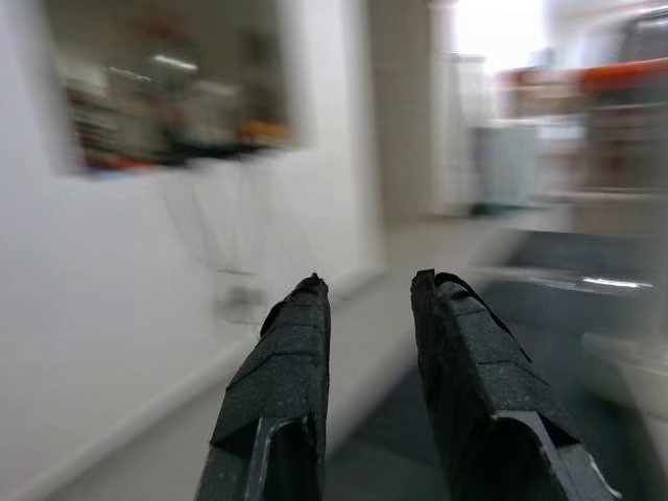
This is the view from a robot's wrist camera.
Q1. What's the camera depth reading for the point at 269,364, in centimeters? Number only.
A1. 6.8

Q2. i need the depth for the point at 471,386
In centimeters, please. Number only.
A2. 6.4

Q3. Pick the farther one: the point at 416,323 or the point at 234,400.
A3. point at 416,323

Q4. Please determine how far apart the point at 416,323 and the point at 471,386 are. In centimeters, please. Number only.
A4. 3.3

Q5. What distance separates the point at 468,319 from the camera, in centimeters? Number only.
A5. 7.6

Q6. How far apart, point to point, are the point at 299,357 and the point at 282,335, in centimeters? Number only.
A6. 0.7

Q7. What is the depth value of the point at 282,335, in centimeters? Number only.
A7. 7.4

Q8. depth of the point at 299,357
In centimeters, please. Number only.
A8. 6.9

